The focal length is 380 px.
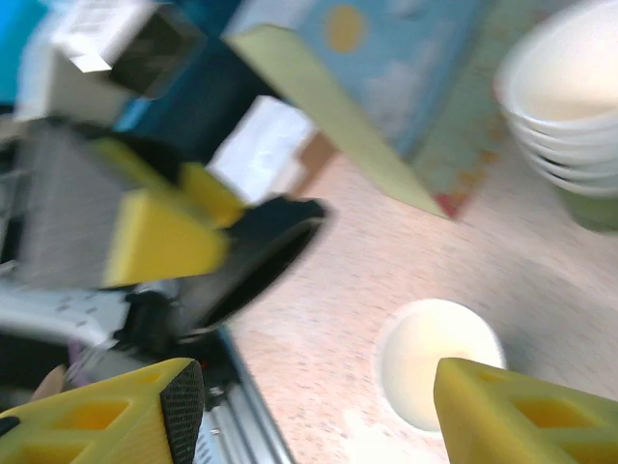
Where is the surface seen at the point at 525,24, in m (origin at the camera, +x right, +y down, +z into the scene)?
(0.208, -0.204, 0.361)

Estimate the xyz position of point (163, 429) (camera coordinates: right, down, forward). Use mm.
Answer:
(-28, 37, 72)

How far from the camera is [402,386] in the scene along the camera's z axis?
0.275 meters

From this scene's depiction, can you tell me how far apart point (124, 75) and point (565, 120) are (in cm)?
24.1

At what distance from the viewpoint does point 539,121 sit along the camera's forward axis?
212 mm

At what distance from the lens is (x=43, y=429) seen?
0.060 meters

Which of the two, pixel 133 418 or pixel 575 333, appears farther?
pixel 575 333

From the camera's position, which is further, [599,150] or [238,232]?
[599,150]

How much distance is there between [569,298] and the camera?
313 mm

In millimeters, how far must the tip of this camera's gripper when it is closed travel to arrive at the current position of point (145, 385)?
39

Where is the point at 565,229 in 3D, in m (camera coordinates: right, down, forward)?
(0.230, -0.006, 0.338)

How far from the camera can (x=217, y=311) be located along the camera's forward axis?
169 millimetres

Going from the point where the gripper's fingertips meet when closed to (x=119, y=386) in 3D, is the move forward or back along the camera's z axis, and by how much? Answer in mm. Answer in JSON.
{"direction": "back", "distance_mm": 19}

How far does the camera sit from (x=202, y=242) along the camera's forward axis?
0.139 m

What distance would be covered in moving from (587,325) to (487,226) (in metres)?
0.126

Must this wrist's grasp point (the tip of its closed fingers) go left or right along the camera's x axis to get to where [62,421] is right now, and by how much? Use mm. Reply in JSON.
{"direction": "left", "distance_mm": 44}

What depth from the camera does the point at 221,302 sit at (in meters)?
0.162

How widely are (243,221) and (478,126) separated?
31.2cm

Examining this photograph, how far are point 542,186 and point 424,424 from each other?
10.30 inches

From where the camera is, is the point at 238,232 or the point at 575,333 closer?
the point at 238,232

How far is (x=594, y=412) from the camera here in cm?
6.3

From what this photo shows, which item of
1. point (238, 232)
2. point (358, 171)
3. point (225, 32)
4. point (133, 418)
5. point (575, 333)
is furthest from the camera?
point (225, 32)

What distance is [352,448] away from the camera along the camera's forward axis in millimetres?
373

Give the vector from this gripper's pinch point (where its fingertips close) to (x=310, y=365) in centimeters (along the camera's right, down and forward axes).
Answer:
(-0.1, 11.9, 35.5)

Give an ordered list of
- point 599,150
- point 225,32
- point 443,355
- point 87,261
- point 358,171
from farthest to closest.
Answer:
point 225,32
point 358,171
point 443,355
point 599,150
point 87,261

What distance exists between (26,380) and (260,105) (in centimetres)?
178.3

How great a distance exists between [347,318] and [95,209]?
0.357m
